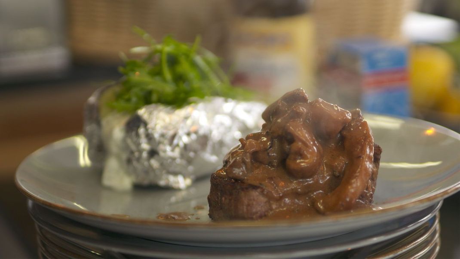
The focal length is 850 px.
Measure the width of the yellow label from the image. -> Approximately 7.0 centimeters.
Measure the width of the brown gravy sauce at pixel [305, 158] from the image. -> Approximately 7.2 centimeters.
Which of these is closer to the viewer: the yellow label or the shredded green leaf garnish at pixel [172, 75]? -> The shredded green leaf garnish.
